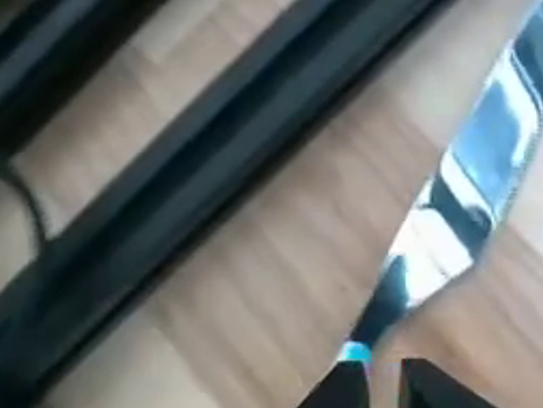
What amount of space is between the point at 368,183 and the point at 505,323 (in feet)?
0.153

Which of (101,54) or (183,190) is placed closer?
(183,190)

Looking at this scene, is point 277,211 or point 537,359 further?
point 277,211

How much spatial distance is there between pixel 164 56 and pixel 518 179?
0.096 metres

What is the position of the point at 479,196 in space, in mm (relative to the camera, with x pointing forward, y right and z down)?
(161, 49, -2)

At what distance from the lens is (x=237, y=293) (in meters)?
0.174

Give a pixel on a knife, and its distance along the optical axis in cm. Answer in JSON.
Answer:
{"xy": [494, 134], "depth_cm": 16.2}

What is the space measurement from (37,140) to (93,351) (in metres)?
0.060

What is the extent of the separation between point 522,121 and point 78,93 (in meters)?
0.116

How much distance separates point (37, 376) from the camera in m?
0.163

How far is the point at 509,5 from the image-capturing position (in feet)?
0.548

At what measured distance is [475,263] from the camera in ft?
0.524

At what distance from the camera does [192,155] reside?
0.538ft

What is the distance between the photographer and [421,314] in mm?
161

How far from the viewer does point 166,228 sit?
162 millimetres

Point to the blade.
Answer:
(359, 355)

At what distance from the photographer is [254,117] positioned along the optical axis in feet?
0.532

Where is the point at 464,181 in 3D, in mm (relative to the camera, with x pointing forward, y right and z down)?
(162, 46, -5)
